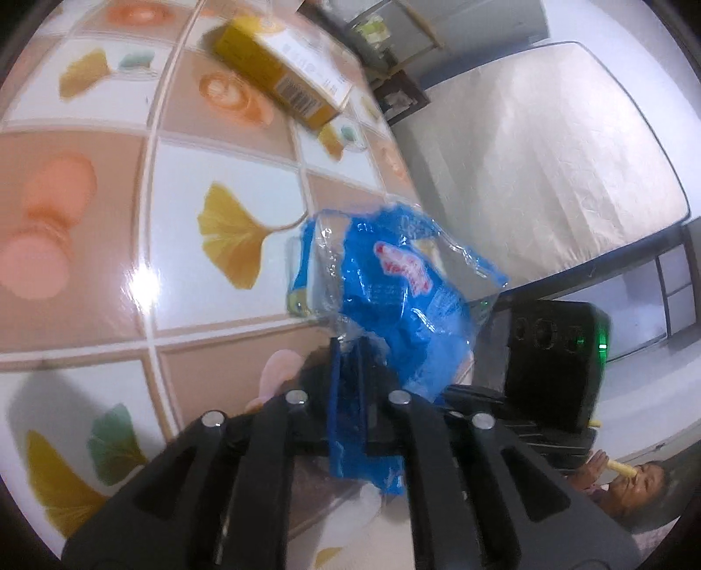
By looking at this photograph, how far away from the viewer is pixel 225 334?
9.5 centimetres

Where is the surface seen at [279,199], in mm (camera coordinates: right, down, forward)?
(-39, -44, 139)

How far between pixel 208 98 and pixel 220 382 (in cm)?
15.3

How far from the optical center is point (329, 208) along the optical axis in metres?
0.169

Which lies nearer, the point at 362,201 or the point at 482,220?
the point at 362,201

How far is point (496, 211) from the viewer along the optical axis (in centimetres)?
126.5

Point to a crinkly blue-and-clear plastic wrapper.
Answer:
(394, 298)

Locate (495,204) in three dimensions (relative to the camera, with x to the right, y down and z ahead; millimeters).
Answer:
(774, -406, 1268)

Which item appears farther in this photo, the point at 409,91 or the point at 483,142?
the point at 483,142

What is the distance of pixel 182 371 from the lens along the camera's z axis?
0.077 metres

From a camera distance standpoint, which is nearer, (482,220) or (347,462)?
(347,462)

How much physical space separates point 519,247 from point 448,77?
49.63 inches

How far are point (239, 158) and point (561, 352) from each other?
22.2cm

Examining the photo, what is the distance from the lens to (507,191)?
122.8 centimetres

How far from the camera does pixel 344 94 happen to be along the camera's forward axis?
17.7cm

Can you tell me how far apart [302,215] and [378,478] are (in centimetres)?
14.0

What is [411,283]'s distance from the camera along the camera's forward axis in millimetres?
122

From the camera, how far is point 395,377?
0.094m
